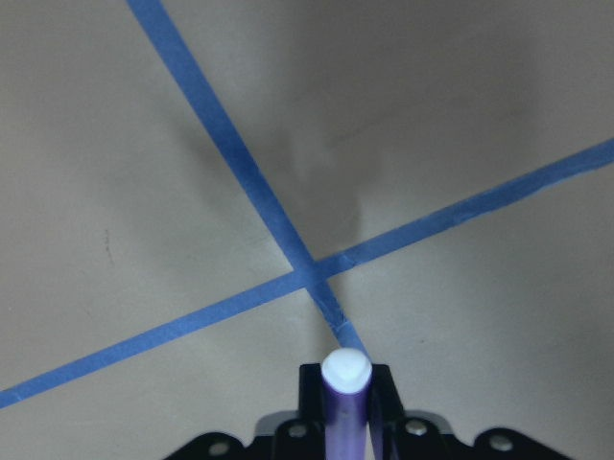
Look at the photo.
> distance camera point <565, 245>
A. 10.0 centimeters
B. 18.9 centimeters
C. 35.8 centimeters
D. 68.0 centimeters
B
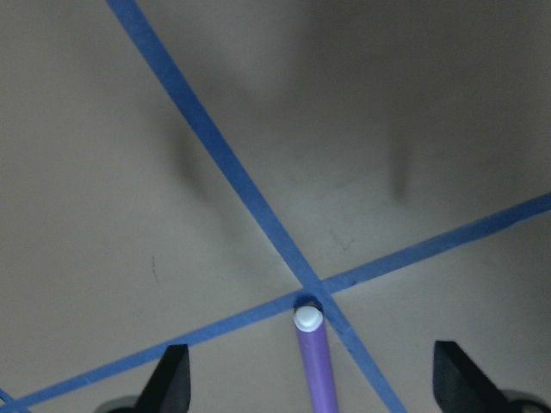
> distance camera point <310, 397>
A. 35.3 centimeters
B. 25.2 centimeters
B
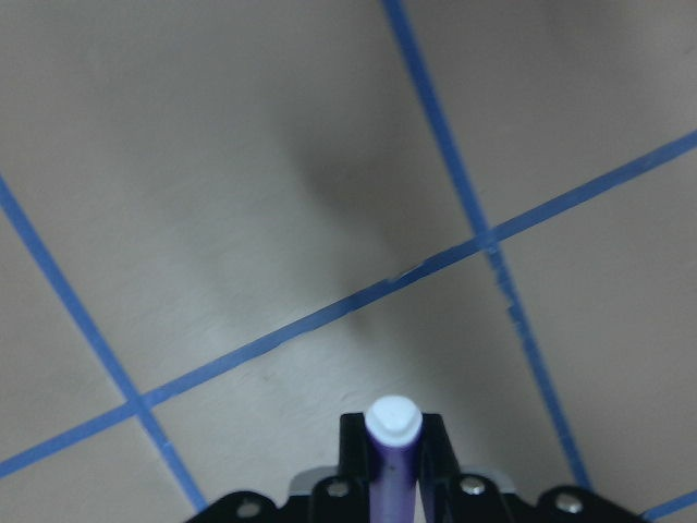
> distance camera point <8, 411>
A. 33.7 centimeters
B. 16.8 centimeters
A
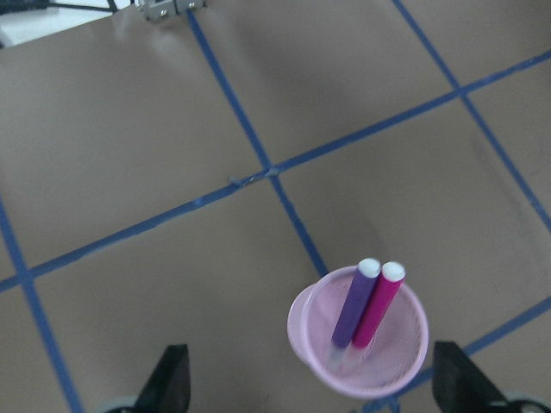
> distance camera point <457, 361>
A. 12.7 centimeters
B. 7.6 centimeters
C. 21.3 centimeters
A
